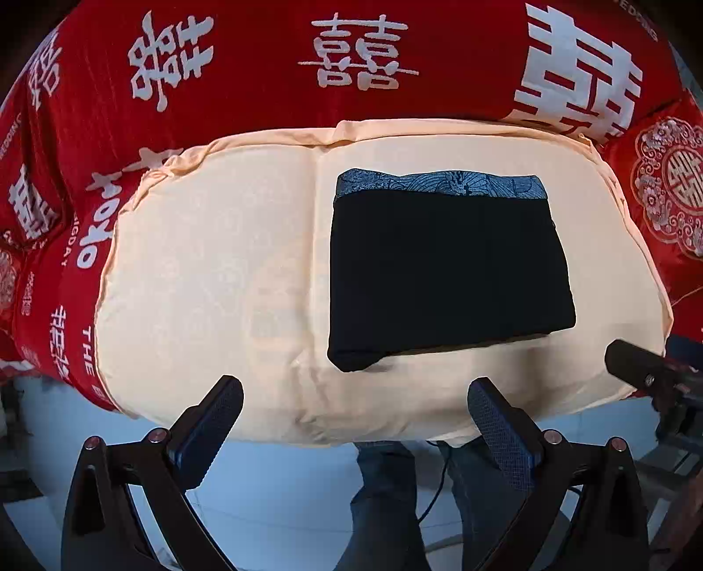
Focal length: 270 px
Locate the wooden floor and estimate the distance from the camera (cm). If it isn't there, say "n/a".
n/a

Find a single peach cushion. Give the pixel, then the depth in cm. If it isn't there, say "n/a".
(198, 286), 34 cm

pale tiled floor visible? Reply YES or NO.
YES.

